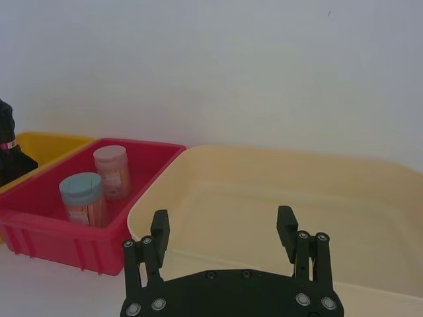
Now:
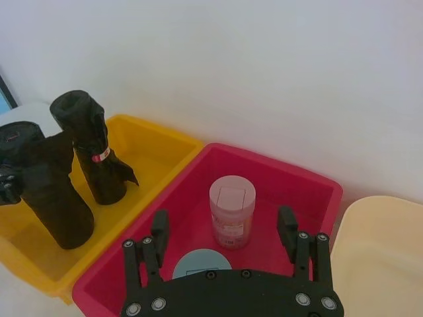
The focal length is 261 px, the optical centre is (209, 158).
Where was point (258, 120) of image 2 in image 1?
[129, 114]
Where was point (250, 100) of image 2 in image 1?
[122, 101]
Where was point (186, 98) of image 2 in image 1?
[80, 108]
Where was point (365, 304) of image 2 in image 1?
[204, 211]
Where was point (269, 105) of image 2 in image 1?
[134, 102]
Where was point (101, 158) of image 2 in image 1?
[8, 147]
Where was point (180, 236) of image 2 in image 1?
hidden
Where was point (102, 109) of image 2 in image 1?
[11, 107]
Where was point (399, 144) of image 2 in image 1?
[205, 111]
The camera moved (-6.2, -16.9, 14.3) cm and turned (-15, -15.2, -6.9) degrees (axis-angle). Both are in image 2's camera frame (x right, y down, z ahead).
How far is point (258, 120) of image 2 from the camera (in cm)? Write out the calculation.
Same point in image 1: (129, 114)
Lens distortion: small
Without the rotation = (129, 114) rotated by (15, 15.2, 6.9) degrees = (207, 36)
Parallax in y = 36 - 120 = -84 px
Pixels from centre = 36 - 158 = -122 px
Depth = (focal length * move down - pixels from centre * move ahead) / parallax = (261 * (-16.9) - (-122) * 14.3) / (-84) = (-4410.9 - (-1744.6)) / (-84) = -2666.3 / (-84) = 31.7 cm
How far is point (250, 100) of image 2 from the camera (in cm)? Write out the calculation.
Same point in image 1: (122, 101)
Lens distortion: small
Without the rotation = (122, 101) rotated by (15, 15.2, 6.9) degrees = (202, 21)
Parallax in y = 21 - 100 = -79 px
Pixels from centre = 21 - 158 = -137 px
Depth = (focal length * move down - pixels from centre * move ahead) / parallax = (261 * (-16.9) - (-137) * 14.3) / (-79) = (-4410.9 - (-1959.1)) / (-79) = -2451.8 / (-79) = 31.0 cm
